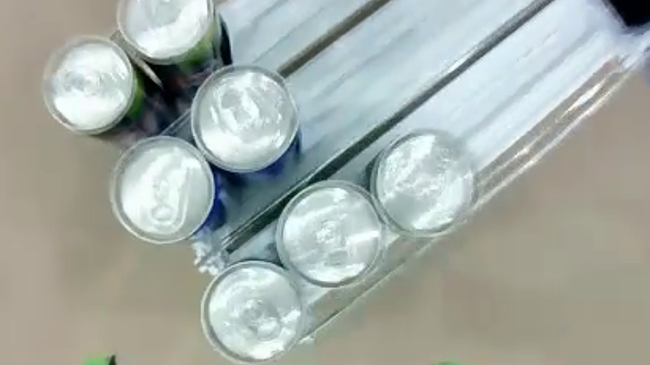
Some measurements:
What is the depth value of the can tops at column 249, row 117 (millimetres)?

270mm

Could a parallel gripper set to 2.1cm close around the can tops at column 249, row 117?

no

